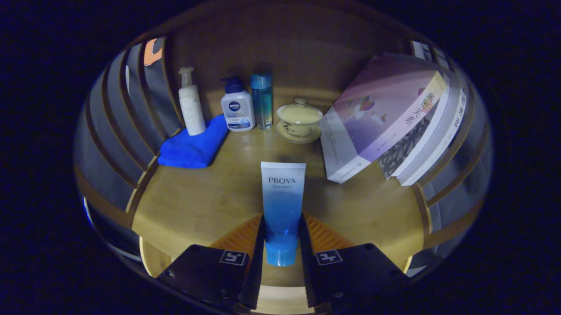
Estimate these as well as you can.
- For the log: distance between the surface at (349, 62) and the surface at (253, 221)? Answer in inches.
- Approximately 12.9 in.
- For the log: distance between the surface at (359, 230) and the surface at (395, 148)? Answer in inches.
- Approximately 6.3 in.
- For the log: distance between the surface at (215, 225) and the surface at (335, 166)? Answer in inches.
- Approximately 7.4 in.
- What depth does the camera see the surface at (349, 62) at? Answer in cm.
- The depth is 18.2 cm.
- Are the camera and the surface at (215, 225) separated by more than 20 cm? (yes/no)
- no
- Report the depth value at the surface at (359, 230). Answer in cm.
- Estimated at 14.2 cm.
